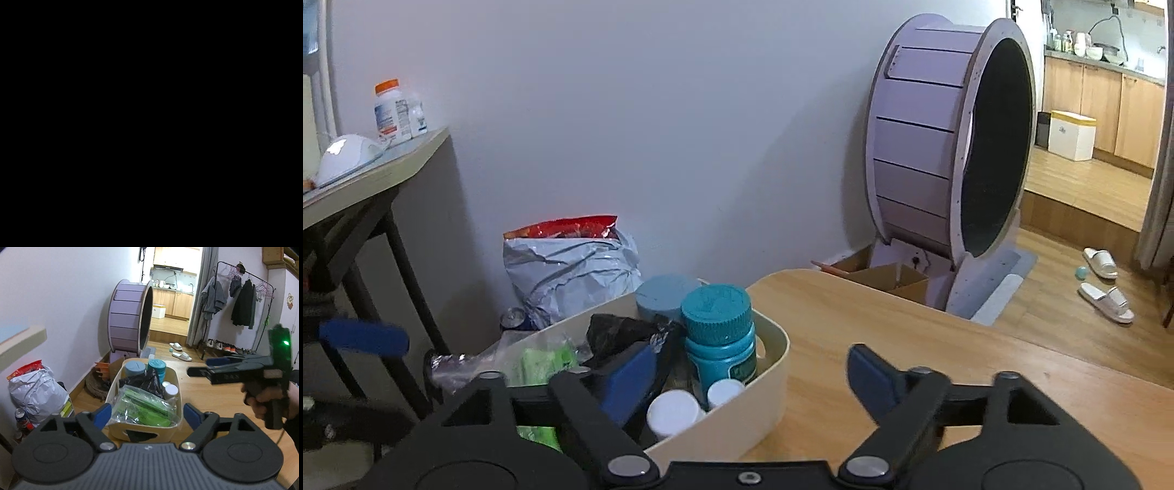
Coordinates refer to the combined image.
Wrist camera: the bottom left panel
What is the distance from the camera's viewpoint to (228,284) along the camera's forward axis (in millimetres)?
1541

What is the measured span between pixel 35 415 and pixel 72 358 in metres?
0.535

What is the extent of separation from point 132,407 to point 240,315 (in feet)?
6.740

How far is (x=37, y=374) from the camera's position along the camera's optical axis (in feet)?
1.528

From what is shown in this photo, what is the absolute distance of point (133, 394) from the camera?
24.1cm

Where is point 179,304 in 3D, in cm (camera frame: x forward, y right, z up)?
(320.3, 80.9, 174.9)

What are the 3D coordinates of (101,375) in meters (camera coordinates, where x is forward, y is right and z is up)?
(1.180, -0.403, -0.022)

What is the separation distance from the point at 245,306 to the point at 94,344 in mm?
1901

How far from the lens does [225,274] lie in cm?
139.9

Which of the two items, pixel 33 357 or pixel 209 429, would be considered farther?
pixel 33 357

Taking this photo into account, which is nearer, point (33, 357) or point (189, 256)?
point (33, 357)

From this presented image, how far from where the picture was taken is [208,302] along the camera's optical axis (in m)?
1.535

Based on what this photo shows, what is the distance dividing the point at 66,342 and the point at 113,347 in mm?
541

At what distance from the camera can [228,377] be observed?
0.170 m

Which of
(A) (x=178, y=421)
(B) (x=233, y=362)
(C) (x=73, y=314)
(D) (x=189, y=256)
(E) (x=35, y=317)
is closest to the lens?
(A) (x=178, y=421)

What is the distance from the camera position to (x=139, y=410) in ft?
0.756

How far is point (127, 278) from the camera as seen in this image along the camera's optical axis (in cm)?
156.2
